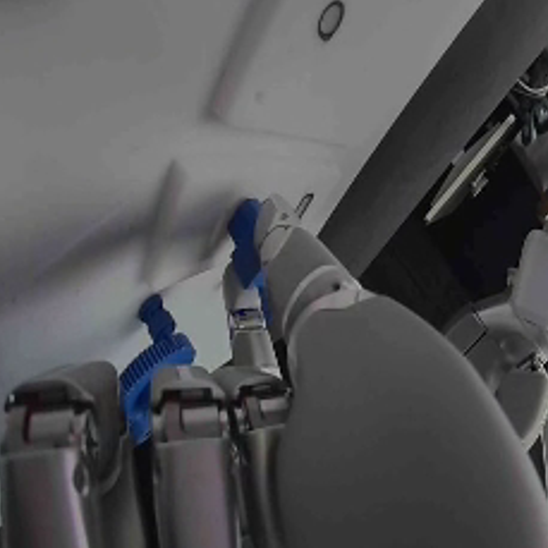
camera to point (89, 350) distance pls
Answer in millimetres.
~134 mm.
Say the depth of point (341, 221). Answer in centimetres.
~32.4 cm.
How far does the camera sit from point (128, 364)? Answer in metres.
~0.176 m.
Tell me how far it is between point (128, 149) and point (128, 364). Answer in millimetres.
~120 mm.
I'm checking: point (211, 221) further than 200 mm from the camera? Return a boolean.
False
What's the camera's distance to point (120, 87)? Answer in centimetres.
~7.3 cm.
